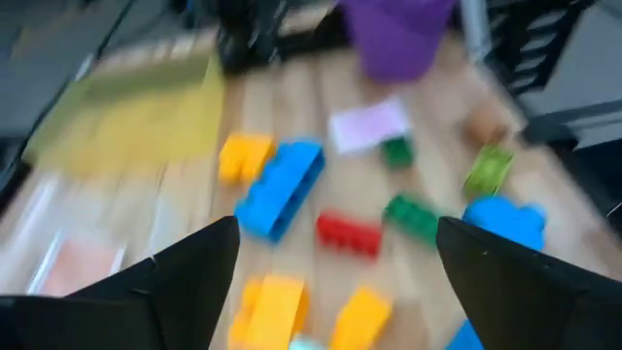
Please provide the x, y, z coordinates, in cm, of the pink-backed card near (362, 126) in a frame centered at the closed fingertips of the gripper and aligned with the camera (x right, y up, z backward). [5.3, 8.5, -29.6]
